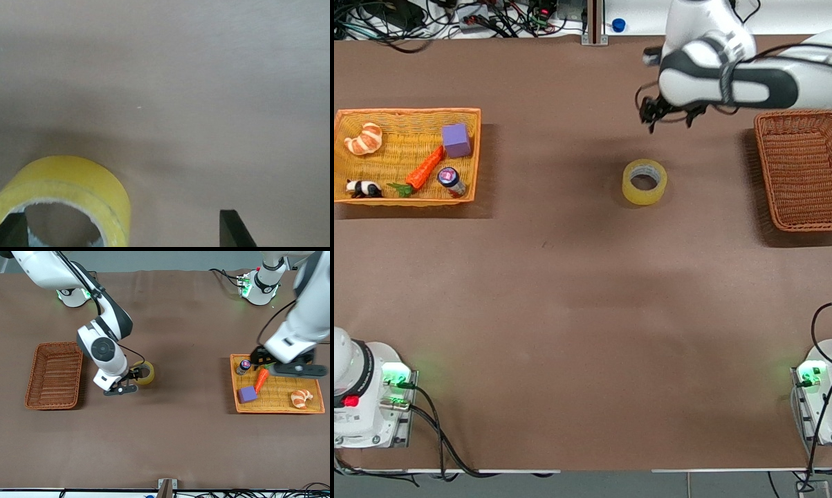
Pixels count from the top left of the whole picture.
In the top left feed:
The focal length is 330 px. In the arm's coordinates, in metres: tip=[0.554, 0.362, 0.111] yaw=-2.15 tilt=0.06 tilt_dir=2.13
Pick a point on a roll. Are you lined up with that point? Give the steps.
Roll: pixel (56, 236)
Where the gripper would land: (134, 146)
Error right in the image: about -0.071 m
Error up in the image: about -0.083 m
Image right, in the arm's axes = (cos(yaw), sin(yaw)) = (cos(-2.15), sin(-2.15)) = (-0.547, -0.837)
Image up, in the arm's axes = (-sin(yaw), cos(yaw)) = (0.837, -0.547)
Move = error right * image right + error up * image up = -0.071 * (-0.547, -0.837) + (-0.083) * (0.837, -0.547) = (-0.031, 0.105) m
Target = tip + move = (0.554, 0.362) + (-0.031, 0.105) = (0.523, 0.467) m
Length of the move = sqrt((-0.031)^2 + 0.105^2) = 0.109 m
Lined up (within 0.02 m)? 0.109 >= 0.02, so no
